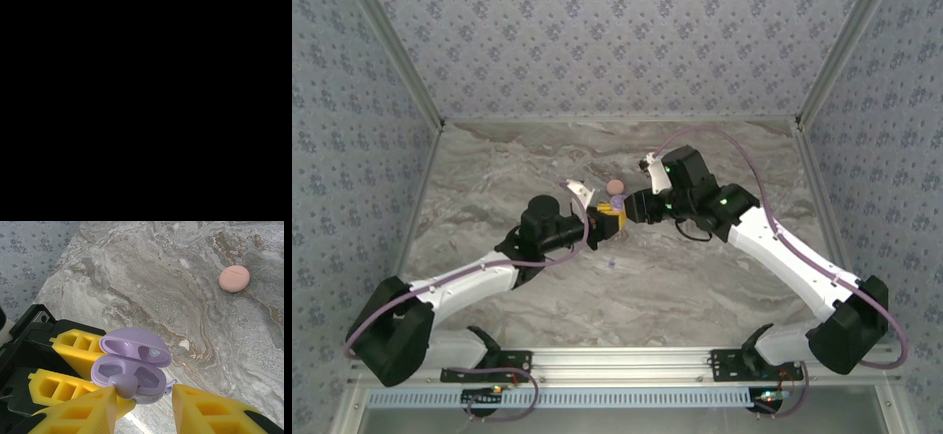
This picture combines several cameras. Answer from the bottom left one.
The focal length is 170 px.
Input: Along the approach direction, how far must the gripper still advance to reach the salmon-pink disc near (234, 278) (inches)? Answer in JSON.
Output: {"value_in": 9.5}
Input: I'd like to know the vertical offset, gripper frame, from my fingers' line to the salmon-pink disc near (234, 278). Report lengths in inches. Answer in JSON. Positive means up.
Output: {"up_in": 0.7}
